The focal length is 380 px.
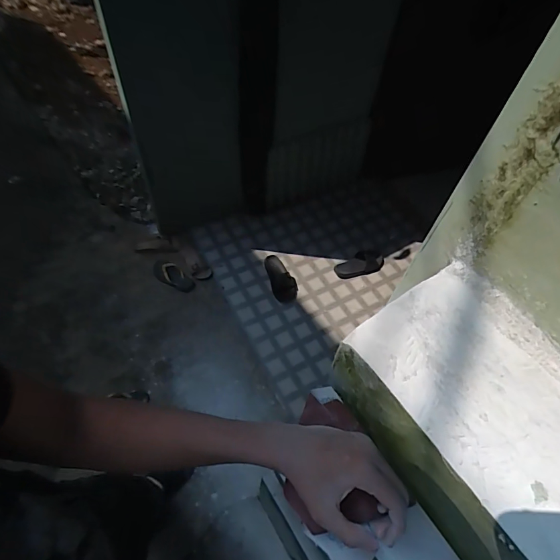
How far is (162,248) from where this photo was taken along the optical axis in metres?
1.899

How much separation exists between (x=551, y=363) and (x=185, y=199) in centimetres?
192.7

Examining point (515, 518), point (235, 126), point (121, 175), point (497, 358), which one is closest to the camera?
point (515, 518)

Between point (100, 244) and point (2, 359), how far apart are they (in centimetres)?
66.9

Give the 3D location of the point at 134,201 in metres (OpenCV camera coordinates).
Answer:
(-0.828, -0.447, 2.137)

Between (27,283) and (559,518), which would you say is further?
(27,283)

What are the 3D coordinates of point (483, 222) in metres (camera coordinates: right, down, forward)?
(0.118, -0.033, 0.219)

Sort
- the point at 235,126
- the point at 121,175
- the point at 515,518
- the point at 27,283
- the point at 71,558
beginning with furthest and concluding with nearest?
the point at 121,175 → the point at 27,283 → the point at 235,126 → the point at 71,558 → the point at 515,518

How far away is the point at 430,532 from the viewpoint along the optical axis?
39.9cm

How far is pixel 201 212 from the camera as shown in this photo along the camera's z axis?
205.8 cm

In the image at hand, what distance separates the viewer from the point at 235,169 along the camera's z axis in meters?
1.661

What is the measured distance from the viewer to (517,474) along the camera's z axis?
179 millimetres

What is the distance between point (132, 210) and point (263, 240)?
29.69 inches

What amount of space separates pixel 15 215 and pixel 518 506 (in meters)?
2.364

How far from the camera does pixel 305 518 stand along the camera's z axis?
39.1 cm

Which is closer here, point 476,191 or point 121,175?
point 476,191

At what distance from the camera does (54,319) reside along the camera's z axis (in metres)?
1.731

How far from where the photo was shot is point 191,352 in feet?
5.556

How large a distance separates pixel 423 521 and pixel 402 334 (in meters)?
0.302

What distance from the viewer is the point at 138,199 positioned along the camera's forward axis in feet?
7.184

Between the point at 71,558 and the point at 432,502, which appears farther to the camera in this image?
the point at 71,558

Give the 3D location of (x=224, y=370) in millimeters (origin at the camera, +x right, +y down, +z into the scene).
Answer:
(-247, 403, 1685)

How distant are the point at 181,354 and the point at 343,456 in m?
1.417
